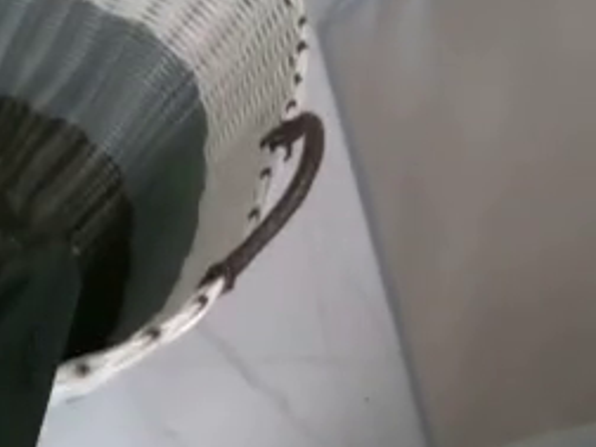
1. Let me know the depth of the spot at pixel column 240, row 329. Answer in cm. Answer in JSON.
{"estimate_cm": 102.6}
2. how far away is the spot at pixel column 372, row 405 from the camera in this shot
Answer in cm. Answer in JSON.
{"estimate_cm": 110.9}
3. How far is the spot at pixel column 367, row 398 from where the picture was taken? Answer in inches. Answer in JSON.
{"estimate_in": 43.7}
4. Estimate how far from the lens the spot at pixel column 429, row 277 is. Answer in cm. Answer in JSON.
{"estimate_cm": 117.7}
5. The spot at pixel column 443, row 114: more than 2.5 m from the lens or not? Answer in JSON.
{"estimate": false}
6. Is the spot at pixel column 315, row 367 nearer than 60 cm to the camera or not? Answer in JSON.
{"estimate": false}
